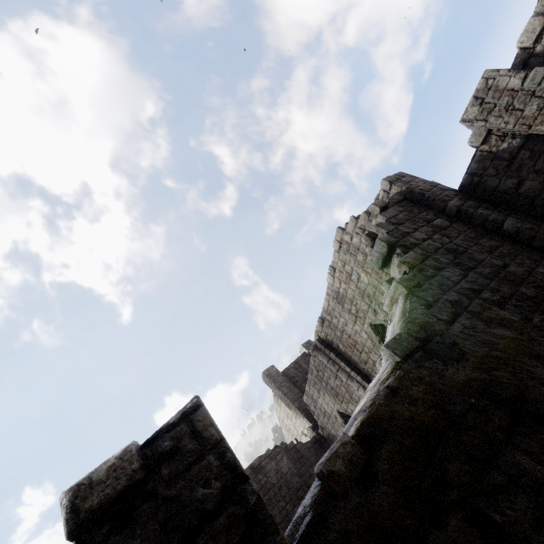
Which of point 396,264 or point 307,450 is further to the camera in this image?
point 307,450

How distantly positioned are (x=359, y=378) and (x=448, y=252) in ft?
31.8

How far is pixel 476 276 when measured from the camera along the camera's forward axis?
5836mm

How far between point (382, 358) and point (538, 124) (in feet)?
24.1

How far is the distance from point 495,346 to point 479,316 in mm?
654

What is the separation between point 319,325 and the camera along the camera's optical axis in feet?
50.5

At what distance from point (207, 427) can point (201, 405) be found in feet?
0.81

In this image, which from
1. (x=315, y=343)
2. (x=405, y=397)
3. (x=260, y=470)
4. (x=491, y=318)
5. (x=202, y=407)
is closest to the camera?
(x=202, y=407)

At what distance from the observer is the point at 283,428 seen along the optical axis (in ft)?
89.6

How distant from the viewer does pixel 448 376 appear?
3.89 m

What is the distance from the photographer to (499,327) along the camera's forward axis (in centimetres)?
469

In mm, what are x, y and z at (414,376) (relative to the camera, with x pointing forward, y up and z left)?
(3898, -1492, -2041)

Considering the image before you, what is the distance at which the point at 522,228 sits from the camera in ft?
22.6

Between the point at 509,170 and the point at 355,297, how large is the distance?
22.8ft

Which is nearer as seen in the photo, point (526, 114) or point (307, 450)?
point (526, 114)

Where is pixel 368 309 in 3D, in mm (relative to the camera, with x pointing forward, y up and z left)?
(12195, -1696, -4326)

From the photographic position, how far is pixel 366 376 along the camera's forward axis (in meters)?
14.1

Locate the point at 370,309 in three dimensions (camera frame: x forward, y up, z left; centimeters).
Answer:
(1211, -168, -437)

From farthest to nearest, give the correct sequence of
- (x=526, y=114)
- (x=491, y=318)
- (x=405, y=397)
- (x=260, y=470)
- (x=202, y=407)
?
1. (x=260, y=470)
2. (x=526, y=114)
3. (x=491, y=318)
4. (x=405, y=397)
5. (x=202, y=407)

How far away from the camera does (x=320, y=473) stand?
2902 millimetres

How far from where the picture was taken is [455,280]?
572 cm

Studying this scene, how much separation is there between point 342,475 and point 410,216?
23.1 feet

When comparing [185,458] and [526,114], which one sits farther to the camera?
[526,114]
